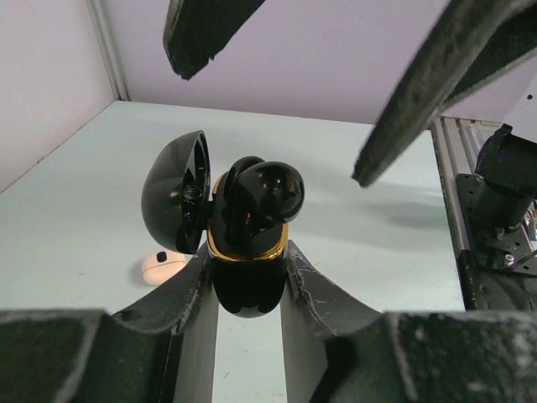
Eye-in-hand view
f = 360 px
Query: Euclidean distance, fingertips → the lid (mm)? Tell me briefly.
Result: The fingertips are 63 mm from the lid.
